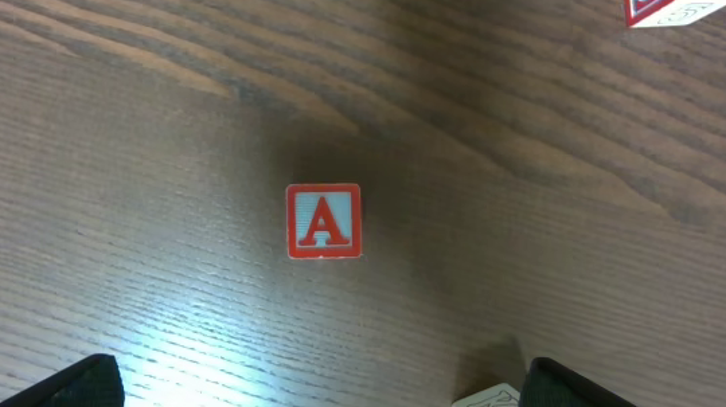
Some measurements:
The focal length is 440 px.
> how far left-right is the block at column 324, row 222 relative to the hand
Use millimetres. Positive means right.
3
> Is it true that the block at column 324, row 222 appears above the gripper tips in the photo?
Yep.
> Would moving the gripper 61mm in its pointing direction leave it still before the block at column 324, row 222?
Yep.
